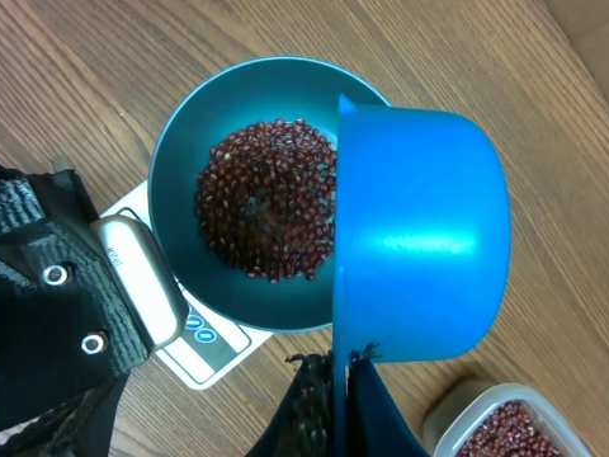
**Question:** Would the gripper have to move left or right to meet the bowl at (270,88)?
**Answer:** left

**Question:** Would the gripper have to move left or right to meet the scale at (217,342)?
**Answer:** left

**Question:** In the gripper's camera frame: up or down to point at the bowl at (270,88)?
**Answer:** up

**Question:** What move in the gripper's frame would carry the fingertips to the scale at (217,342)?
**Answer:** left by 10.4 cm, down by 14.5 cm, forward by 18.3 cm

